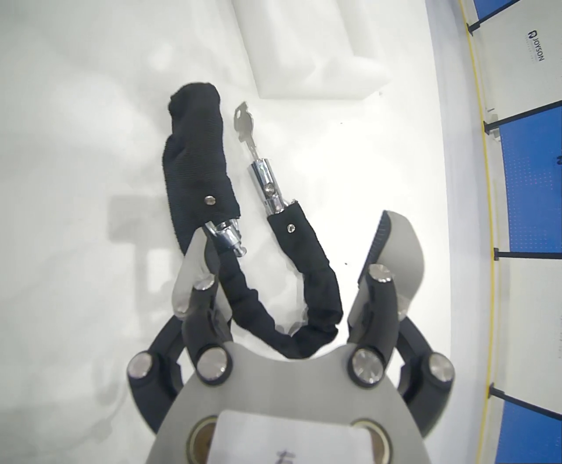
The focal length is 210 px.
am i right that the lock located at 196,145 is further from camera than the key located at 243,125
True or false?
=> False.
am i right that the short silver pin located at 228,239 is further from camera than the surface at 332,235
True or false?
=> False.
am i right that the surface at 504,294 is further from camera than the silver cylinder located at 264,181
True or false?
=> True.
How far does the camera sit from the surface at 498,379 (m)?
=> Roughly 1.955 meters.
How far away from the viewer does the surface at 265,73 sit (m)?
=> Roughly 0.195 meters.
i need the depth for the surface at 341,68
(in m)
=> Roughly 0.209 meters.
